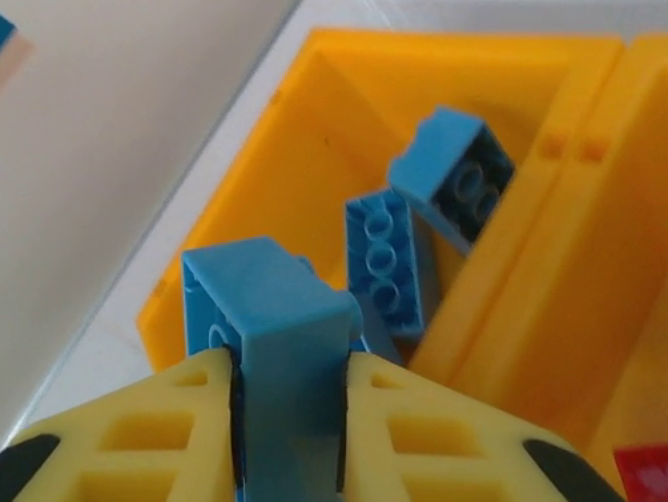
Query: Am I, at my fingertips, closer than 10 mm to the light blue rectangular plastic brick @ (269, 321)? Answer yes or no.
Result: No
